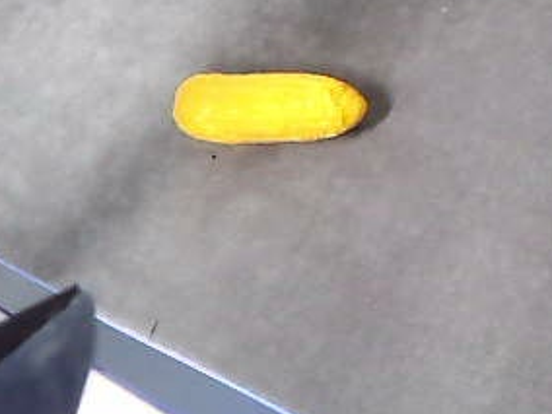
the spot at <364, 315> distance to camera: 466 mm.
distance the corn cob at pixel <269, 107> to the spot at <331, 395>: 163 mm.
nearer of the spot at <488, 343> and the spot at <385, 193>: The spot at <488, 343>.
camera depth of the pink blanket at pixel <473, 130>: Not found.
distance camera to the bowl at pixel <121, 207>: Not visible.
